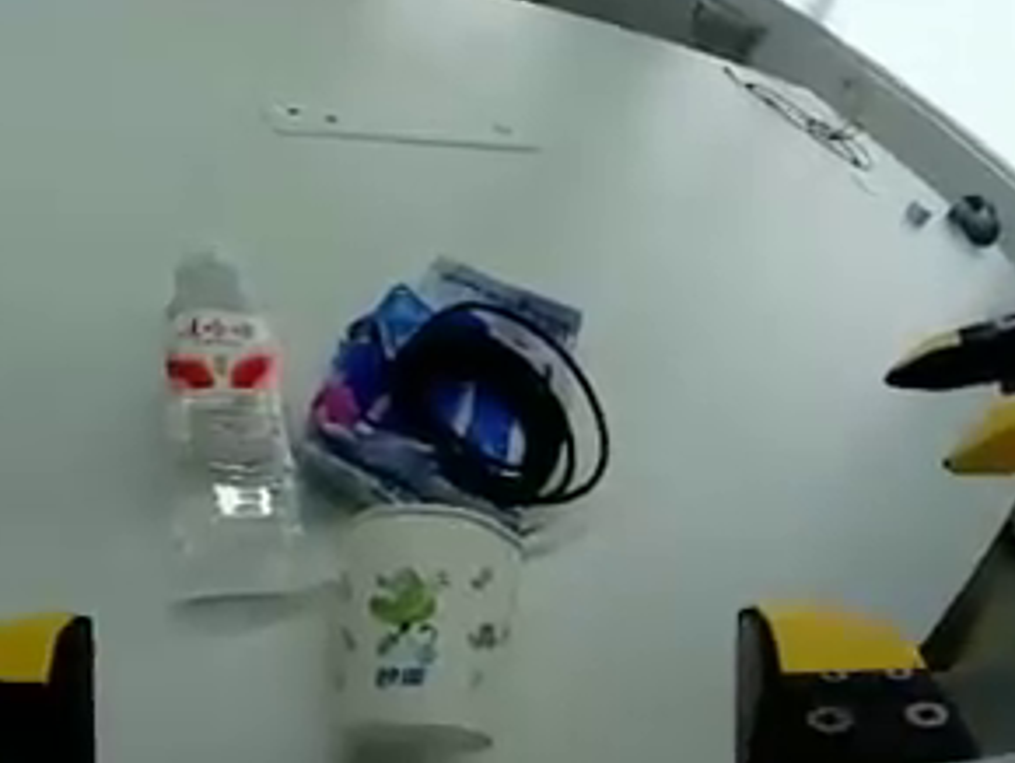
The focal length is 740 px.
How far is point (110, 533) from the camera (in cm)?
27.4
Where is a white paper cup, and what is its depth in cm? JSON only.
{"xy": [432, 575], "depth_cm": 24.4}
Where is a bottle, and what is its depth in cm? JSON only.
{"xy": [222, 355], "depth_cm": 29.9}
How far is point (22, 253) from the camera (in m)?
0.379
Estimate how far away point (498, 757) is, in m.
0.251
